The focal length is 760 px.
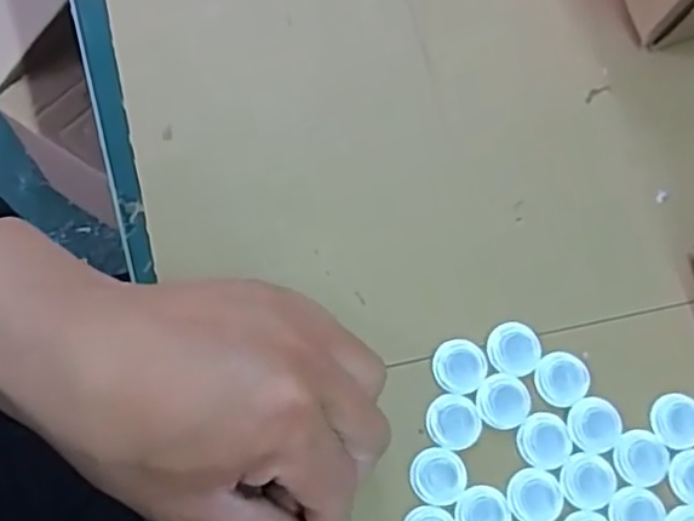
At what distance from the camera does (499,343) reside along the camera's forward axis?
1.098 ft

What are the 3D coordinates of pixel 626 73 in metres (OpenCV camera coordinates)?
(0.129, -0.087, 0.377)

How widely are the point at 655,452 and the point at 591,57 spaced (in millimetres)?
182

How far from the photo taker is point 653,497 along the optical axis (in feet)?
1.079

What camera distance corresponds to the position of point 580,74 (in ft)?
1.230

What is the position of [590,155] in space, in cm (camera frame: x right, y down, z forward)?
(11.0, -4.8, 36.8)

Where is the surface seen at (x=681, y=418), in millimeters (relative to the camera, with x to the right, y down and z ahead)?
(138, 67, 337)

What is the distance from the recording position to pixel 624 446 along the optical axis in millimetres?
332

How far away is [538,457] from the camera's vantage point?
32.6cm

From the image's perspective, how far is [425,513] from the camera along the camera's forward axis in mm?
314

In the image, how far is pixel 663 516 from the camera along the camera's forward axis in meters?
0.327

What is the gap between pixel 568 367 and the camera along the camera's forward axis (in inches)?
13.17

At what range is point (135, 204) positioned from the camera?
33.0 centimetres
